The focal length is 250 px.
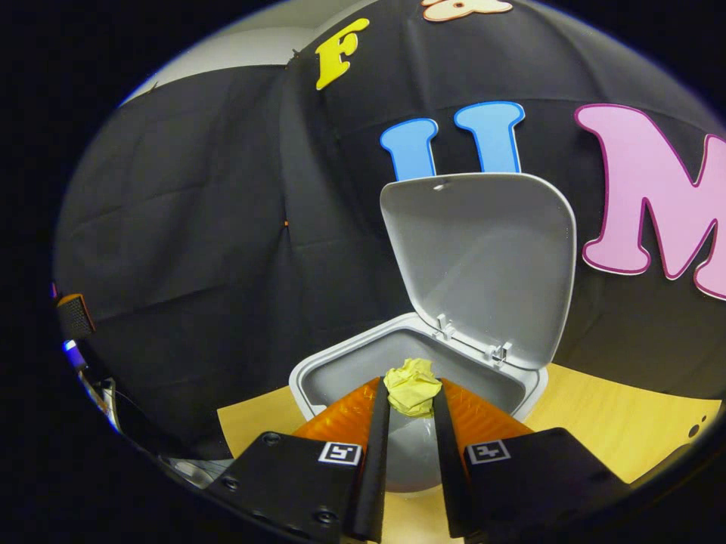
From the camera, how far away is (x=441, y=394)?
113 millimetres

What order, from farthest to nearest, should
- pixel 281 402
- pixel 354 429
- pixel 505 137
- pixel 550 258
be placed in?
pixel 281 402 > pixel 505 137 > pixel 550 258 > pixel 354 429

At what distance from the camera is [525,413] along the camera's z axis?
0.13m

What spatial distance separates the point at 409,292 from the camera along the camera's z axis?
31.9 centimetres

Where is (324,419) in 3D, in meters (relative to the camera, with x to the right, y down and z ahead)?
(-0.021, 0.077, 0.093)

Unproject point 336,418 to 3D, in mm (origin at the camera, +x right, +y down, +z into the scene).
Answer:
(-16, 77, 94)

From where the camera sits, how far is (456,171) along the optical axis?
411 mm

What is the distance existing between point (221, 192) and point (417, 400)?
86.2 centimetres

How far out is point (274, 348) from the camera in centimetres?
89.7

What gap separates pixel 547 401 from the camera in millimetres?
330

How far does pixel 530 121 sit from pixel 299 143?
66.4 centimetres

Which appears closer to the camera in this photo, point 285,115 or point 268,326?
point 285,115

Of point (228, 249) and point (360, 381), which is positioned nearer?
point (360, 381)

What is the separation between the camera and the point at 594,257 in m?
0.25

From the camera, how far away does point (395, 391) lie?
0.12 m

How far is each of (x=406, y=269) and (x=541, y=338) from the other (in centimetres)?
18.4

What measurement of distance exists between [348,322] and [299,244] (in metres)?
0.37

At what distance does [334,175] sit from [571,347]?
837mm

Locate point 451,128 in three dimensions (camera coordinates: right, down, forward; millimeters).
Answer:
(155, -315, 366)

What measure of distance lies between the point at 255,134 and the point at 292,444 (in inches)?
32.58

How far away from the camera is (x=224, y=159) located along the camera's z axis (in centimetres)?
65.2

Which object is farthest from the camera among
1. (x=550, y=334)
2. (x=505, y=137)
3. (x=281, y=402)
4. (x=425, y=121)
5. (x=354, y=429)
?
(x=281, y=402)
